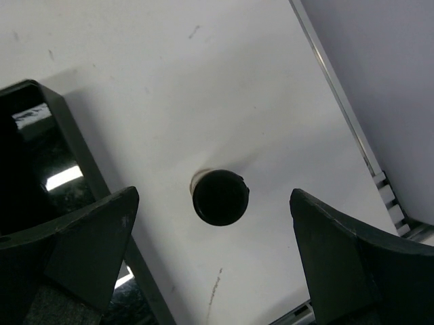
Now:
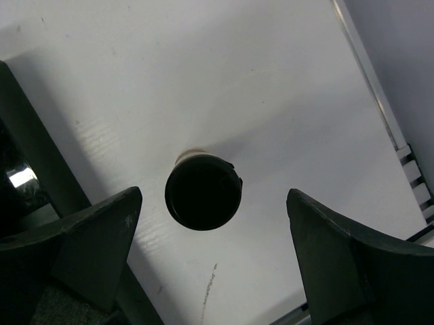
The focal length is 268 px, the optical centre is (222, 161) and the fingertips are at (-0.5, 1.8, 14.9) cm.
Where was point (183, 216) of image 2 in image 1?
[205, 213]
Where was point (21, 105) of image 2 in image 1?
[74, 130]
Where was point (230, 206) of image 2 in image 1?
[240, 208]
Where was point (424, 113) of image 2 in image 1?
[394, 146]
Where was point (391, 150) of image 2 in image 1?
[369, 176]
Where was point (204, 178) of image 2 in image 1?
[222, 186]
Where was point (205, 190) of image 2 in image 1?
[223, 195]
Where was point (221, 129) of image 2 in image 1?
[229, 154]
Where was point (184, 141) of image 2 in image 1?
[199, 163]
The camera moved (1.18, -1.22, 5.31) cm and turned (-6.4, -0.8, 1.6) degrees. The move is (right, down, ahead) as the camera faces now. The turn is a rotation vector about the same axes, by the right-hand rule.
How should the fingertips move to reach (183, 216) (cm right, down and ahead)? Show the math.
Match in image 1: (205, 213)
Lens distortion: small
Corrected for the turn = (205, 213) rotated by (6.4, 0.8, -1.6) degrees = (210, 183)
Disparity in y = 183 - 216 = -33 px
Pixels from centre = 183 - 161 = 22 px
Depth = (focal length × move down - pixels from centre × move ahead) / disparity = (268 × (-1.22) - 22 × 5.31) / (-33) = (-326.96 - 116.82) / (-33) = -443.78 / (-33) = 13.4 cm
Right of the camera = (x - centre x) × depth / focal length = (183 - 222) × 13.4 / 268 = -2.0 cm
Down from the camera = (y - centre y) × depth / focal length = (216 - 161) × 13.4 / 268 = 2.8 cm
Offset = (right, down, depth) - fingertips = (-2.0, 2.8, 13.4) - (-0.5, 1.8, 14.9) = (-1.5, 1.0, -1.5) cm
Would closing now pinch that exact spot? yes
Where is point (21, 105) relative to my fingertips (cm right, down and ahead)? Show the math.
Match in image 1: (74, 130)
Lens distortion: small
Corrected for the turn = (74, 130) rotated by (6.4, 0.8, -1.6) degrees = (75, 104)
Disparity in x = 75 - 21 = 54 px
Pixels from centre = 75 - 222 = -147 px
Depth = (focal length × move right - pixels from centre × move ahead) / disparity = (268 × 1.18 - (-147) × 5.31) / 54 = (316.24 - (-780.57)) / 54 = 1096.81 / 54 = 20.3 cm
Right of the camera ≈ -15.5 cm
Down from the camera ≈ -4.3 cm
Offset = (right, down, depth) - fingertips = (-15.5, -4.3, 20.3) - (-0.5, 1.8, 14.9) = (-15.0, -6.1, 5.4) cm
Would closing now pinch that exact spot? no
